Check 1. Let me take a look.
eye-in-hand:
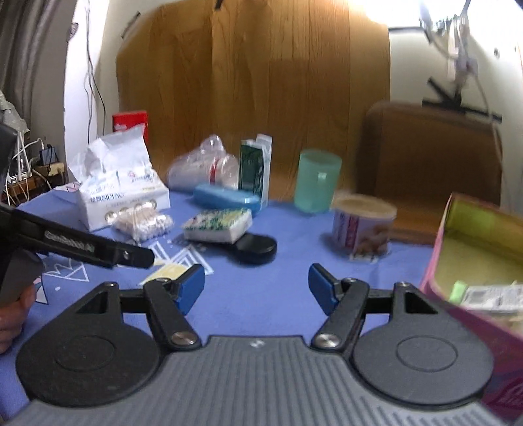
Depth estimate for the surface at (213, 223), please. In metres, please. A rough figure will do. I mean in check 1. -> 0.28
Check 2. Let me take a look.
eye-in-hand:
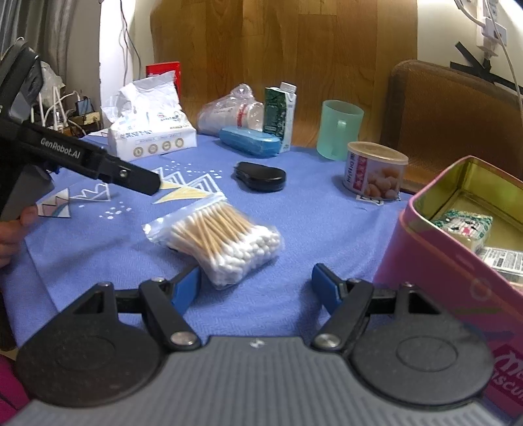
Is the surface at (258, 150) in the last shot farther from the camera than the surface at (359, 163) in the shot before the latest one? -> Nope
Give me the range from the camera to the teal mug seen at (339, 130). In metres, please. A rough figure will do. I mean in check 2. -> 0.39
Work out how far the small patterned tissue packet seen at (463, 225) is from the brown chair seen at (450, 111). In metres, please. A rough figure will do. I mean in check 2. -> 0.33
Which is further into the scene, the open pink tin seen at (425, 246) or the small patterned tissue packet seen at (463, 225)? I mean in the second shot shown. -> small patterned tissue packet
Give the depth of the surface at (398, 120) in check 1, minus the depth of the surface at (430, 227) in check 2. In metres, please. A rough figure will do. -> 0.30
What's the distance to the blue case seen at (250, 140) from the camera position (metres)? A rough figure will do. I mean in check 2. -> 0.40
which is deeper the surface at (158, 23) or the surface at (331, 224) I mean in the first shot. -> surface at (158, 23)
